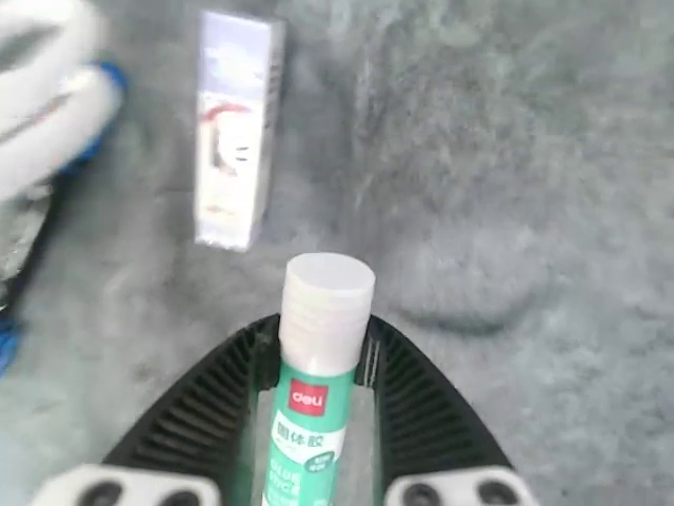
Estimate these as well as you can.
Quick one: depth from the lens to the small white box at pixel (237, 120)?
12.3 centimetres
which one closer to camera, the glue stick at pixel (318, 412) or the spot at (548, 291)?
the glue stick at pixel (318, 412)
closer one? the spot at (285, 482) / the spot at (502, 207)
the spot at (285, 482)
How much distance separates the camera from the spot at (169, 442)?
8.5 centimetres
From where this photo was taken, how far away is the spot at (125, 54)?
12.7 centimetres
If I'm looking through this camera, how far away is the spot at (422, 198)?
14.4 centimetres
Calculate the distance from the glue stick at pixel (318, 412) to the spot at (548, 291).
8.8 centimetres
